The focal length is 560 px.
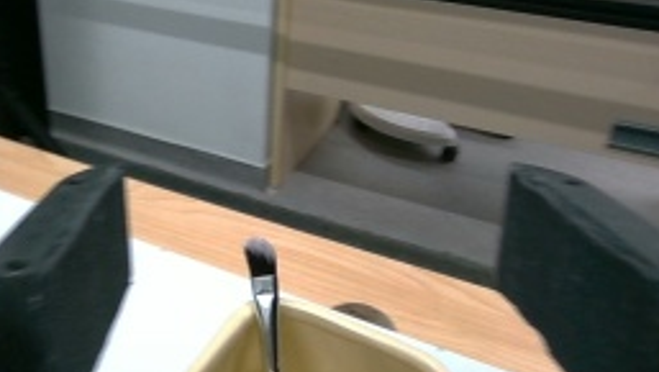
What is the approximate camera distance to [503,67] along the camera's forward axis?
1.281 meters

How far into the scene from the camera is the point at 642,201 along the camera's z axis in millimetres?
1761

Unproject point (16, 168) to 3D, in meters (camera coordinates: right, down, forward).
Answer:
(-0.298, -0.017, 0.497)

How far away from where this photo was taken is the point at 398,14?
1297mm

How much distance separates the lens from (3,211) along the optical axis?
41.2cm

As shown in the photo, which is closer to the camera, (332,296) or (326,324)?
(326,324)

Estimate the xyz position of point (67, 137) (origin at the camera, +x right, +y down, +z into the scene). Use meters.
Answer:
(-0.870, -0.161, 1.755)

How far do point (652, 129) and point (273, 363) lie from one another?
1.251 meters

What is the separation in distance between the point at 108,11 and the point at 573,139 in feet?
4.155

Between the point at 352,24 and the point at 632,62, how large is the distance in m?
0.591

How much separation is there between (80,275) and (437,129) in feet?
6.010

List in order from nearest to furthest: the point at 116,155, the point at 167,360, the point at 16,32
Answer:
the point at 167,360 → the point at 16,32 → the point at 116,155

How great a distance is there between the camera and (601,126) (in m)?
1.267

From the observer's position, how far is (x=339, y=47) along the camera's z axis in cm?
139.5

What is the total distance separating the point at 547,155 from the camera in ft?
6.518

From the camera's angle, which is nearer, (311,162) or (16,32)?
(16,32)

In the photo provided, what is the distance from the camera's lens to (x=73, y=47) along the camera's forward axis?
5.363ft

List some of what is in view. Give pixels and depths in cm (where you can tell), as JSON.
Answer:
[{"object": "desk", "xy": [544, 21]}, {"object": "thin black brush", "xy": [267, 332], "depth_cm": 19.8}]
